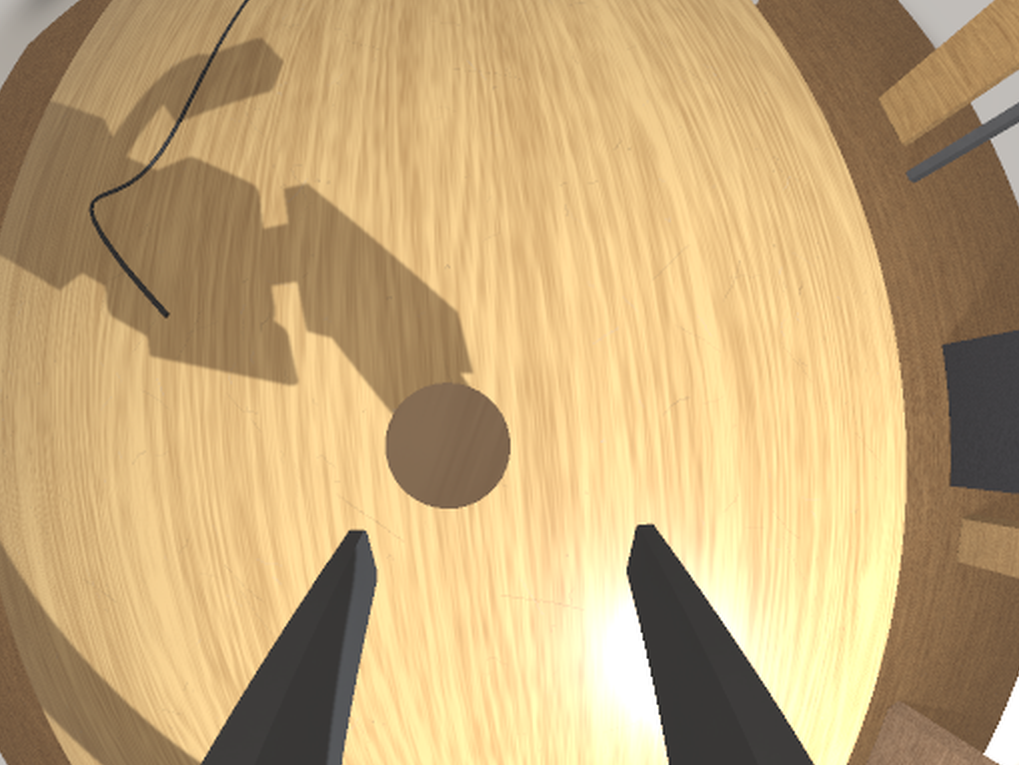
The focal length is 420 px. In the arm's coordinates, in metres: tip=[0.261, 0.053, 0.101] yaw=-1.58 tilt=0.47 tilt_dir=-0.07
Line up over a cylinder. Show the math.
Cylinder: pixel (447, 445)
Spot straight below the gripper: (495, 504)
Gap right in the image ≈ -0.013 m
Gap up in the image ≈ 0.027 m
Image right, in the arm's axes = (cos(yaw), sin(yaw)) = (cos(-1.58), sin(-1.58)) = (-0.009, -1.000)
Image up, in the arm's axes = (-sin(yaw), cos(yaw)) = (1.000, -0.009)
Move = gap right × image right + gap up × image up = -0.013 × (-0.009, -1.000) + 0.027 × (1.000, -0.009) = (0.027, 0.013) m
New position = tip + move = (0.261, 0.053) + (0.027, 0.013) = (0.288, 0.066) m
Length of the move = √(0.027² + 0.013²) = 0.030 m
Lined up before moving (within 0.02 m)? 0.030 ≥ 0.02, so no
